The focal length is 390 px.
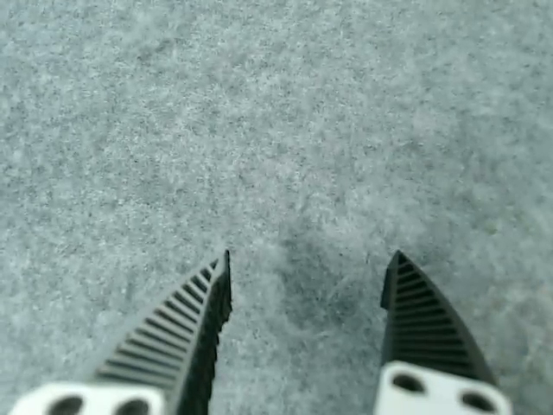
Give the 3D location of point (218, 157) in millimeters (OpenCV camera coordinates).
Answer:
(-22, -20, 168)

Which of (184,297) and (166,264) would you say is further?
(166,264)

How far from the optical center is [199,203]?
165mm

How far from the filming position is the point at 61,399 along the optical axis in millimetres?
71

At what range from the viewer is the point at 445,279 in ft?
0.53

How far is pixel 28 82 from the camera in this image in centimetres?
17.2

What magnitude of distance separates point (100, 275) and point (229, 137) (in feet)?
0.26

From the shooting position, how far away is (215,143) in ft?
0.56

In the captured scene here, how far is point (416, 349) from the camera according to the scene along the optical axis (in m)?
0.09

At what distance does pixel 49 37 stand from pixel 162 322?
0.15m

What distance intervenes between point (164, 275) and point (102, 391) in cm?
8.9

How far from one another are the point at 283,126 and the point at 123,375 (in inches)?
4.73

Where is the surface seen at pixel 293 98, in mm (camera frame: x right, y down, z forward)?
(11, -47, 174)

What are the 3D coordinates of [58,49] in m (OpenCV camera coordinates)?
(-0.093, -0.068, 0.174)

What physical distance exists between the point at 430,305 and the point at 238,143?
4.08 inches

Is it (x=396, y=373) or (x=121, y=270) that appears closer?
(x=396, y=373)

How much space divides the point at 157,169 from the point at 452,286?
13.1 centimetres

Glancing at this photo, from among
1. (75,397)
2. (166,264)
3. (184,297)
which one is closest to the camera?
(75,397)

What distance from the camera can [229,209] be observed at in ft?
0.54

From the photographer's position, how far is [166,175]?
167 mm

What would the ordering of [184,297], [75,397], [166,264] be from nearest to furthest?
[75,397] → [184,297] → [166,264]

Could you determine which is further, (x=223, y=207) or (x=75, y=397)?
(x=223, y=207)

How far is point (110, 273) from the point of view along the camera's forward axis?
16.2 cm
